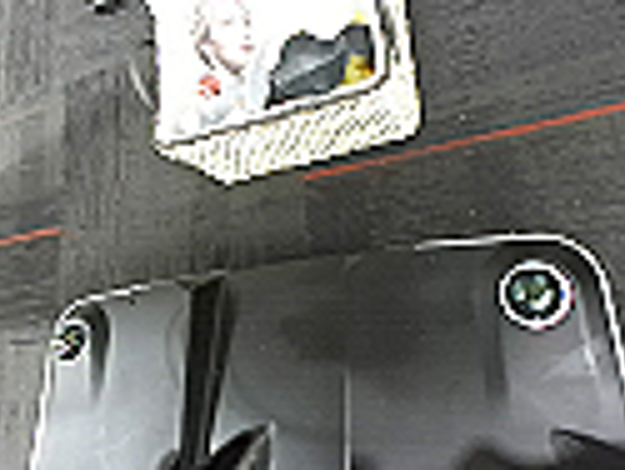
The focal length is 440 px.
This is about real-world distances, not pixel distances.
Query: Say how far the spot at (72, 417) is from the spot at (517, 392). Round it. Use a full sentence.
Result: The distance separating the spot at (72, 417) and the spot at (517, 392) is roughly 51 cm.
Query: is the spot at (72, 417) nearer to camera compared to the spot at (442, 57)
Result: yep
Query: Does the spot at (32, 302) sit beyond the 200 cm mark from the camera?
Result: nope
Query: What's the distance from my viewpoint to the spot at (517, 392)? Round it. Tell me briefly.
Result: The depth of the spot at (517, 392) is 34 cm.
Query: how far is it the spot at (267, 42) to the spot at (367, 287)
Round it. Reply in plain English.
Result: Straight-line distance, the spot at (267, 42) to the spot at (367, 287): 40 cm.
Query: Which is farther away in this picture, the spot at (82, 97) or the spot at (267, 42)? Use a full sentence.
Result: Of the spot at (82, 97) and the spot at (267, 42), the more remote from the camera is the spot at (82, 97).
